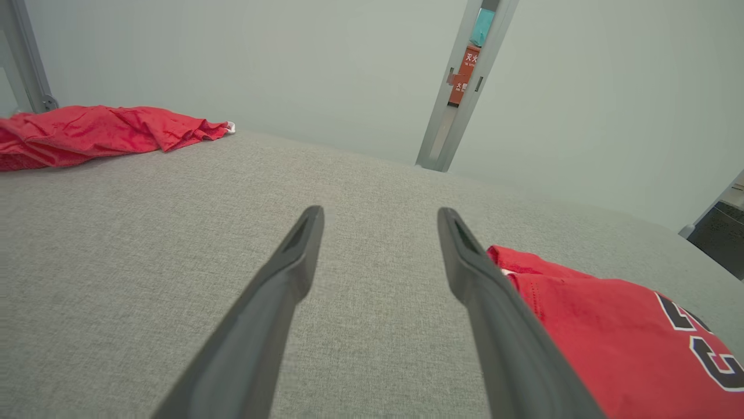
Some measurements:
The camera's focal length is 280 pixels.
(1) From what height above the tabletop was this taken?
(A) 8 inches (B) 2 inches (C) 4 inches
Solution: (A)
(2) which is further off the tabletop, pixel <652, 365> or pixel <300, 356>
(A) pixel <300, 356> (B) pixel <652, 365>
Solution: (B)
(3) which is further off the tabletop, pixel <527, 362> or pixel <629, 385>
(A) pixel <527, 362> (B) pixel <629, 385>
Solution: (A)
